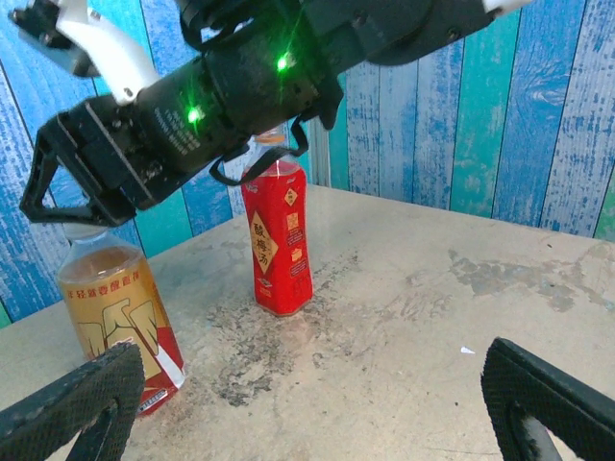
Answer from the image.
- Give the depth of the spot at (484, 342) relative to the camera. [cm] Answer in a sentence.
- From the lens, the spot at (484, 342) is about 38.7 cm away.
- Give the depth of the amber bottle at (115, 317) relative to the camera. [cm] Answer in a sentence.
- From the lens, the amber bottle at (115, 317) is about 28.4 cm away.
- Give the depth of the spot at (449, 212) relative to the camera. [cm] Answer in a sentence.
- From the lens, the spot at (449, 212) is about 69.0 cm away.
- Give the depth of the spot at (127, 281) relative to the camera. [cm] Answer in a sentence.
- From the lens, the spot at (127, 281) is about 28.6 cm away.
- Give the depth of the spot at (168, 134) relative to the camera. [cm] Answer in a sentence.
- From the lens, the spot at (168, 134) is about 21.4 cm away.
- Give the depth of the spot at (221, 145) relative to the camera. [cm] Answer in a sentence.
- From the lens, the spot at (221, 145) is about 22.1 cm away.
- Less than 10 cm from the camera: is that where the spot at (58, 29) is? (yes/no)
- No.
